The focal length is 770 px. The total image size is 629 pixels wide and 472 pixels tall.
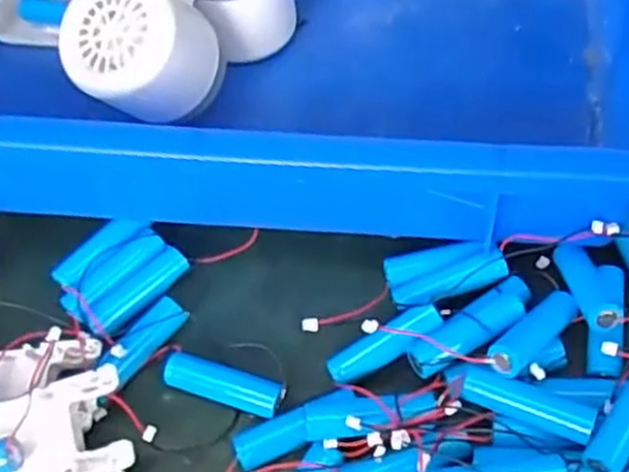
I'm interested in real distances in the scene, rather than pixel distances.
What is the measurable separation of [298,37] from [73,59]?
123 mm

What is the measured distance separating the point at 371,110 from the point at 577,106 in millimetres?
103

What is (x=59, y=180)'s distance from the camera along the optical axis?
35.7 cm

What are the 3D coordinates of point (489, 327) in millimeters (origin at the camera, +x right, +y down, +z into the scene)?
(70, 36, 300)

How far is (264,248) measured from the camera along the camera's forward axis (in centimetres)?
35.7

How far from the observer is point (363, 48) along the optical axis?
0.41 meters

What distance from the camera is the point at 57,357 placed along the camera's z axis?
330 millimetres

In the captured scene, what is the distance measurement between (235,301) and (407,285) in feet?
0.25

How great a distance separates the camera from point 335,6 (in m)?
0.43

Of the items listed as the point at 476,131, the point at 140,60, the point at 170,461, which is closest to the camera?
the point at 170,461

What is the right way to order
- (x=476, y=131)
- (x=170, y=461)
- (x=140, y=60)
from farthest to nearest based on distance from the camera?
(x=476, y=131), (x=140, y=60), (x=170, y=461)

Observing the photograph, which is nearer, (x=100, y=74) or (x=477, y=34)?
(x=100, y=74)

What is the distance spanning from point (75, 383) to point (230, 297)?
0.237 ft

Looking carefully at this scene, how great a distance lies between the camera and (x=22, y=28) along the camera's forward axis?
0.43m

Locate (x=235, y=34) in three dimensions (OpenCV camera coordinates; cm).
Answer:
(-3.8, -10.1, 38.8)

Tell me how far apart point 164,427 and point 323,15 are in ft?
0.77

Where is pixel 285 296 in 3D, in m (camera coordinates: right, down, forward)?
(-0.012, 0.027, 0.344)

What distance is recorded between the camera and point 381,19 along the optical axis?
0.42m

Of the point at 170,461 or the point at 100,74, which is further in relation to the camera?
the point at 100,74

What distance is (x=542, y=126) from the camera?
37.0cm

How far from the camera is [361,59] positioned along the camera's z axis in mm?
407

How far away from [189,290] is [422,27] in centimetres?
19.1

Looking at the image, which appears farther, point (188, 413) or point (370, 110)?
point (370, 110)
